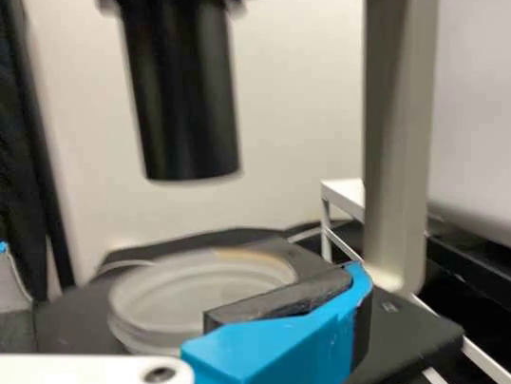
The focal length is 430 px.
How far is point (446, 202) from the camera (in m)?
0.425
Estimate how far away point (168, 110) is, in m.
0.175
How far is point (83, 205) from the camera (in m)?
0.809
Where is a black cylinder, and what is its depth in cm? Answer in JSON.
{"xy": [176, 32], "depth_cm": 16.5}
